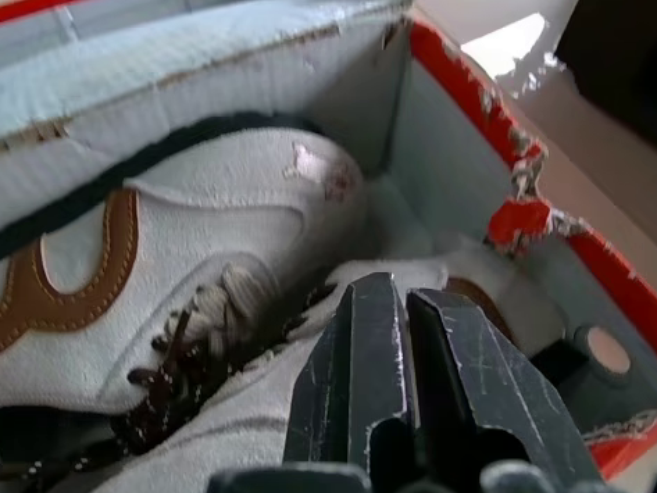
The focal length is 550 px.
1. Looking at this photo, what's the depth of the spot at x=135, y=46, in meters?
Looks like 0.168 meters.
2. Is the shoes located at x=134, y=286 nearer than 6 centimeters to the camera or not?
no
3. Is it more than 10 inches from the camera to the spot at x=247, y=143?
no
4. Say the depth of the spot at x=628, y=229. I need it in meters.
Somewhere near 0.237 meters.
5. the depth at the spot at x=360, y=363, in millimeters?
Maybe 71 millimeters.
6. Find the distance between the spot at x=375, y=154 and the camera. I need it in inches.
Approximately 8.8 inches.
